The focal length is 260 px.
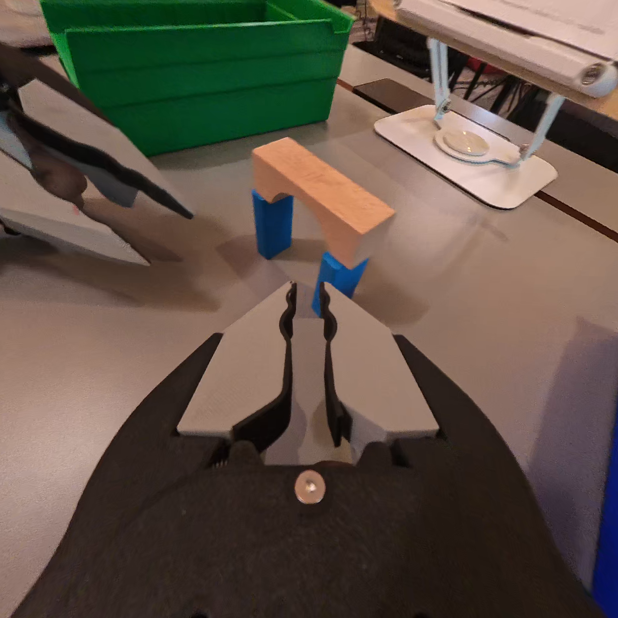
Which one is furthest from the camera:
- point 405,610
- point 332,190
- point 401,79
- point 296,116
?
point 401,79

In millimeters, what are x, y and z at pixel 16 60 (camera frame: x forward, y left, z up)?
(142, 161, 136)

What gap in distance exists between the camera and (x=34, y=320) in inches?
7.07

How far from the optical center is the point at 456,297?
0.754 ft

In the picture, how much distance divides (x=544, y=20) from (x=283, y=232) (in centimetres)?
26.0

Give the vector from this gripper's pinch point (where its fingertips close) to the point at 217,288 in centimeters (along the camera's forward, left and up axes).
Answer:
(5.6, 7.4, 0.2)

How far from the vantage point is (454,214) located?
11.46 inches

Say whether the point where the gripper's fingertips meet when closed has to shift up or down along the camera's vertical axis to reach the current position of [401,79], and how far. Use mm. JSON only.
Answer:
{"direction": "up", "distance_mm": 421}

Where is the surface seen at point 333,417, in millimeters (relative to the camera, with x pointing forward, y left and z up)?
(75, -7, -31)

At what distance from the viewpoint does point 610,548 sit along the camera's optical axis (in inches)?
5.52

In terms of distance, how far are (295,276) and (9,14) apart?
0.75 m

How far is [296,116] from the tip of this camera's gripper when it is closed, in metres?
0.31

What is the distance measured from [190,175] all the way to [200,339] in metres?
0.20

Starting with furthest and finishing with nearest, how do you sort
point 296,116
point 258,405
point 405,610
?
point 296,116
point 258,405
point 405,610

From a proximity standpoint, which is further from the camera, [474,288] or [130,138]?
[130,138]

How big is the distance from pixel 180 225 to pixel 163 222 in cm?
1.6

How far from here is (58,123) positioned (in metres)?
0.14

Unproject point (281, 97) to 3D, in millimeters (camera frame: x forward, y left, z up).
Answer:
(311, 33, 254)

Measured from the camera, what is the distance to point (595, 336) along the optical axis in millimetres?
223

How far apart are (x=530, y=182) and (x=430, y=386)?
40.7 centimetres

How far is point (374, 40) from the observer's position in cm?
179.6

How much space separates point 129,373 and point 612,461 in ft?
1.04

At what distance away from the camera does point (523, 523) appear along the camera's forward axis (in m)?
0.05

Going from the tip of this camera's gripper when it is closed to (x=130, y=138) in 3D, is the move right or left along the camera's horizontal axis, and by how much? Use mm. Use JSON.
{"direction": "left", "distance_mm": 181}

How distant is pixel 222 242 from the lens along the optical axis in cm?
23.5

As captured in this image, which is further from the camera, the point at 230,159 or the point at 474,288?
the point at 230,159

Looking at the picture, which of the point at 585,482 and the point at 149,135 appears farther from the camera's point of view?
the point at 149,135
